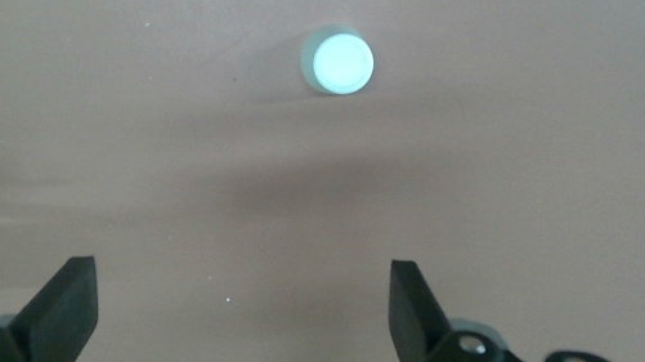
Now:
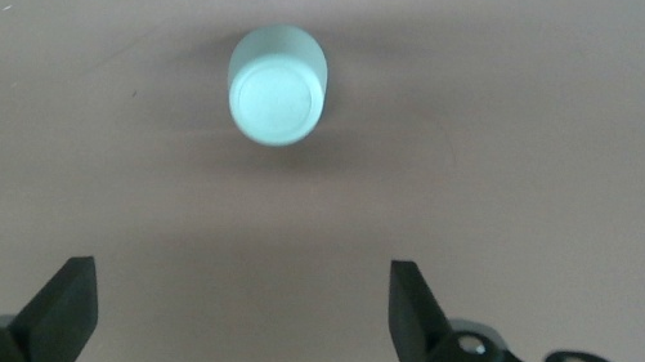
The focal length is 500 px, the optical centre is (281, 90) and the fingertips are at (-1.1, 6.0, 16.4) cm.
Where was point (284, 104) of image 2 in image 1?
[349, 65]
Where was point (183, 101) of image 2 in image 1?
[269, 81]
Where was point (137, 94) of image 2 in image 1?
[236, 79]
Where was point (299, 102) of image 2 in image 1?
[359, 63]
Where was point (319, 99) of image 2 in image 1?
[371, 62]
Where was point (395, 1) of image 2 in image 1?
[413, 4]
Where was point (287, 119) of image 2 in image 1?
[352, 75]
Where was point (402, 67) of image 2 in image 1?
[421, 49]
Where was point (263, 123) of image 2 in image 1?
[336, 78]
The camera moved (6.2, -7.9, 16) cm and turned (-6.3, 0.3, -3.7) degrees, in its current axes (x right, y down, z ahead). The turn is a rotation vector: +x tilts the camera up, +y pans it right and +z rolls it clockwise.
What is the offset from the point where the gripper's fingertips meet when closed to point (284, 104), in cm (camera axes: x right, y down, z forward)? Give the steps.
Same point in image 1: (349, 65)
Lens distortion: small
Corrected for the turn = (349, 65) rotated by (6.3, -0.3, 3.7) degrees = (350, 14)
Parallax in y = 14 - 104 = -90 px
Pixels from centre = 14 - 90 = -76 px
Depth = (focal length * move down - pixels from centre * move ahead) / parallax = (500 * (-7.9) - (-76) * 16) / (-90) = (-3950 - (-1216)) / (-90) = -2734 / (-90) = 30.4 cm
Right of the camera = (x - centre x) * depth / focal length = (284 - 281) * 30.4 / 500 = 0.2 cm
Down from the camera = (y - centre y) * depth / focal length = (104 - 90) * 30.4 / 500 = 0.9 cm
Offset = (right, down, depth) - fingertips = (0.2, 0.9, 30.4) - (-1.1, 6.0, 16.4) = (1.3, -5.1, 14.0) cm
Between the fingers? no
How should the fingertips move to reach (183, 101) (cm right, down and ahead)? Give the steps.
Same point in image 1: (269, 81)
Lens distortion: small
Corrected for the turn = (269, 81) rotated by (6.3, -0.3, 3.7) degrees = (269, 25)
Parallax in x = 269 - 183 = 86 px
Pixels from centre = 269 - 281 = -12 px
Depth = (focal length * move right - pixels from centre * move ahead) / parallax = (500 * 6.2 - (-12) * 16) / 86 = (3100 - (-192)) / 86 = 3292 / 86 = 38.3 cm
Right of the camera = (x - centre x) * depth / focal length = (183 - 281) * 38.3 / 500 = -7.5 cm
Down from the camera = (y - centre y) * depth / focal length = (101 - 90) * 38.3 / 500 = 0.8 cm
Offset = (right, down, depth) - fingertips = (-7.5, 0.8, 38.3) - (-1.1, 6.0, 16.4) = (-6.4, -5.2, 21.9) cm
Between the fingers? no
